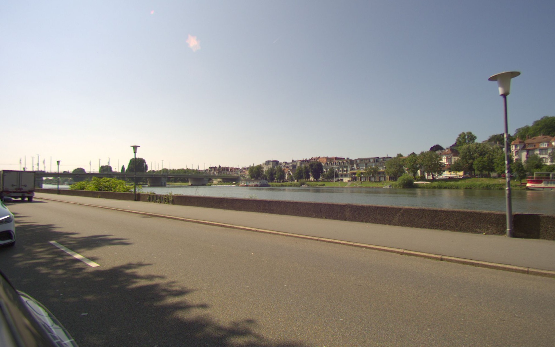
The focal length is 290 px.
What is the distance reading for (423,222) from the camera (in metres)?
8.39

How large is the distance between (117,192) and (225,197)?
14913 mm

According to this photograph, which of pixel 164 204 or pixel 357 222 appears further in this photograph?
pixel 164 204

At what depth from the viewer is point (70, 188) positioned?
33.8m

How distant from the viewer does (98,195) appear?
1017 inches

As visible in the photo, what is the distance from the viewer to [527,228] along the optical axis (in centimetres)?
691

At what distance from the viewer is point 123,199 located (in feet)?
72.6

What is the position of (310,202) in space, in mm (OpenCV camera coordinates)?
(1457, 1150, 11442)

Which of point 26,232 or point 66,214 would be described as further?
point 66,214

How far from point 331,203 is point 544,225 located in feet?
18.9

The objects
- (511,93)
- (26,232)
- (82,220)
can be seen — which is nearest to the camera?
(511,93)

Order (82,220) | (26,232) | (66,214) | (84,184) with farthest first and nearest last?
1. (84,184)
2. (66,214)
3. (82,220)
4. (26,232)

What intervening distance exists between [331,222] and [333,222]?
0.27 feet

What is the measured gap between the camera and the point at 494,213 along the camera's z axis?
7.35m

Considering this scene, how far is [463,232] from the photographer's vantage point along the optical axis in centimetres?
768

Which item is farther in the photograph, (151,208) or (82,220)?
(151,208)

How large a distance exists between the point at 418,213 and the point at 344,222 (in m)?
2.34

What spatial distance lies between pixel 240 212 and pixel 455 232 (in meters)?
8.62

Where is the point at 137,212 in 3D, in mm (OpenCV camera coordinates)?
(-6673, 1928, 14190)

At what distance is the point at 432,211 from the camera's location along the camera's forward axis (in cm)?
824

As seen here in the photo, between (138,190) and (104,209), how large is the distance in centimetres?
835

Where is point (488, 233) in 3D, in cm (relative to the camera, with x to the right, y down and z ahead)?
(553, 153, 743)

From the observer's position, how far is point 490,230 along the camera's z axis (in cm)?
737
